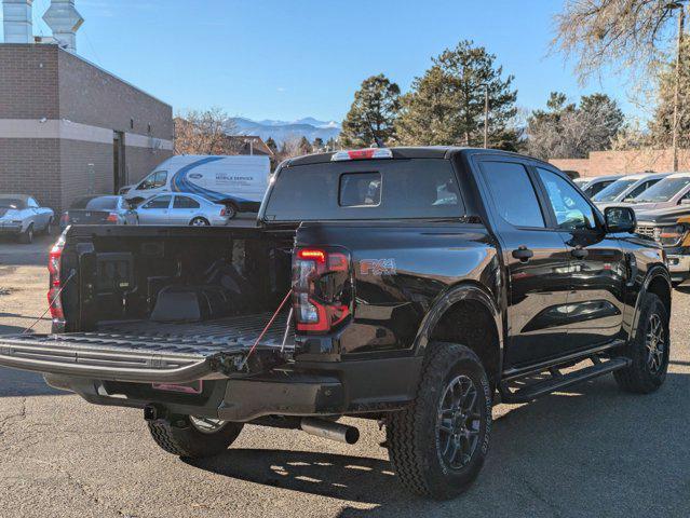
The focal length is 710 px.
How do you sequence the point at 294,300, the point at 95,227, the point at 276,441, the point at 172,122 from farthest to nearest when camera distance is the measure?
the point at 172,122 > the point at 276,441 > the point at 95,227 > the point at 294,300

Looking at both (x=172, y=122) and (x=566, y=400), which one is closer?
(x=566, y=400)

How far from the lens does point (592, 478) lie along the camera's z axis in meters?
4.41

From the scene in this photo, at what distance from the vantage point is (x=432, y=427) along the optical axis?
3.79 meters

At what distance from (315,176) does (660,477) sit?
303 cm

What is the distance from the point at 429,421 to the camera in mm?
3766

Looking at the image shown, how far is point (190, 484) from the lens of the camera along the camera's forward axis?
4.34 metres

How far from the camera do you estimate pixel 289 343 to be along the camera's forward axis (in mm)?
3488

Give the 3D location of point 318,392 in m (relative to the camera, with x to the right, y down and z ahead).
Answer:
(-0.13, 0.63, 3.34)

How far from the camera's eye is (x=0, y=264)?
17.8 m

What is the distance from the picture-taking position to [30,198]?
952 inches

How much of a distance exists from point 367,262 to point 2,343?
208 cm

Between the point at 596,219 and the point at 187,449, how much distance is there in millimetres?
3713

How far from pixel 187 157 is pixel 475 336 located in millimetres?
30412

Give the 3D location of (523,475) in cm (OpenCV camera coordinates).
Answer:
(112, 136, 445)

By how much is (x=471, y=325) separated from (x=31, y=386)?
4344 millimetres

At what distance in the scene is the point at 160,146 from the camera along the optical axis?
4631 cm

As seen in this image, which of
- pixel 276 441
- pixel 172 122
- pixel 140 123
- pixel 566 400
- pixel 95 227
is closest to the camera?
pixel 95 227

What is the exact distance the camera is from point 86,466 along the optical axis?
459cm

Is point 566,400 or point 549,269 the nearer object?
point 549,269

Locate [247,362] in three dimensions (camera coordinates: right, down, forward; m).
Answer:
(-0.46, 0.49, 3.33)

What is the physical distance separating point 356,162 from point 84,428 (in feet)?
9.42

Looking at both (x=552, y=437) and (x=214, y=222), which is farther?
(x=214, y=222)
